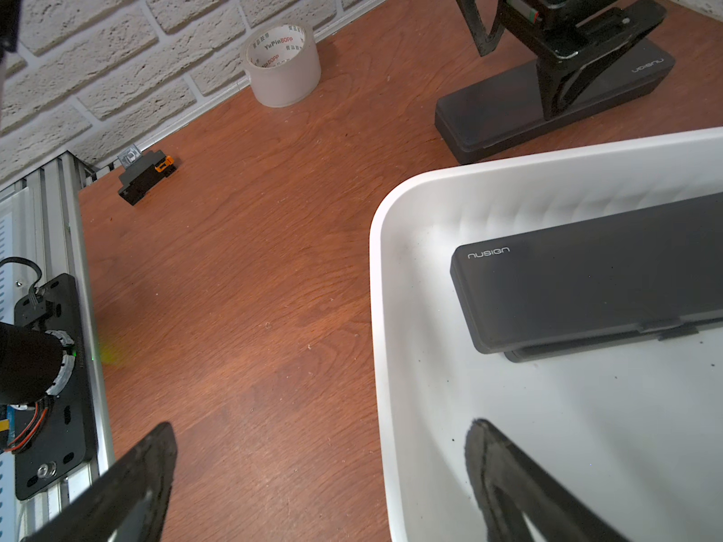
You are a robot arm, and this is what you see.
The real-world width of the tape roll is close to 8.9 cm.
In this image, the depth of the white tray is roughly 19.4 cm.
